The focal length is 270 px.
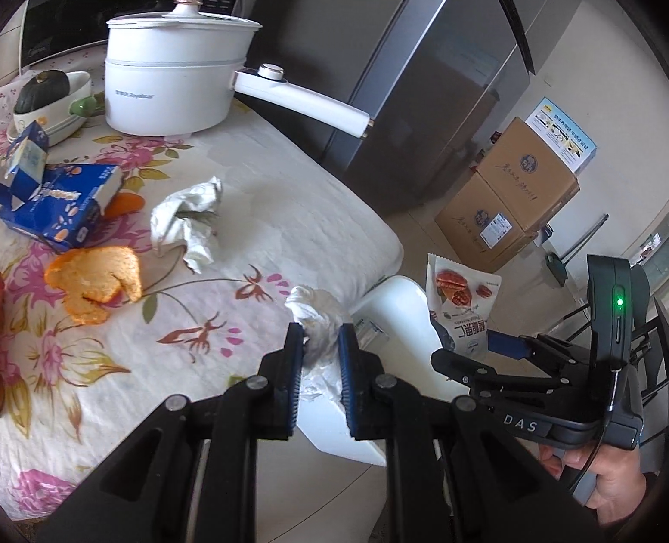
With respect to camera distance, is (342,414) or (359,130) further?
(359,130)

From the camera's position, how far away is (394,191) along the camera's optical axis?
0.750 meters

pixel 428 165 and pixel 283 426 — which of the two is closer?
pixel 283 426

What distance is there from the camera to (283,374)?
81mm

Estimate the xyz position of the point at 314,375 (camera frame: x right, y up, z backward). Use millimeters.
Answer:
(-9, -50, -121)

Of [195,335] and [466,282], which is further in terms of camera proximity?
[466,282]

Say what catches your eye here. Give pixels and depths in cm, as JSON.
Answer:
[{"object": "tissue wad", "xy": [317, 313], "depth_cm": 12.3}]

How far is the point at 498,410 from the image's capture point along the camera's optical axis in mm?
109

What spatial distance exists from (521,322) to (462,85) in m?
1.053

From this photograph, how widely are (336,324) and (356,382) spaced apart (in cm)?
4.7

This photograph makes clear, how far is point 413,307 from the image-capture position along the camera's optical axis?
1.302ft

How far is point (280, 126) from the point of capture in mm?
578

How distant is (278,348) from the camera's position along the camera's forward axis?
0.654 feet

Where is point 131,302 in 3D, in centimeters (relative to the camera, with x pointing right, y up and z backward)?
(-15.9, -2.5, -16.2)

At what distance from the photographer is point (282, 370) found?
83mm

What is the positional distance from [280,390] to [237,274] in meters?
0.165

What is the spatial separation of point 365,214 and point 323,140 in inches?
10.32

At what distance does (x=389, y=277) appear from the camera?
36.4 centimetres
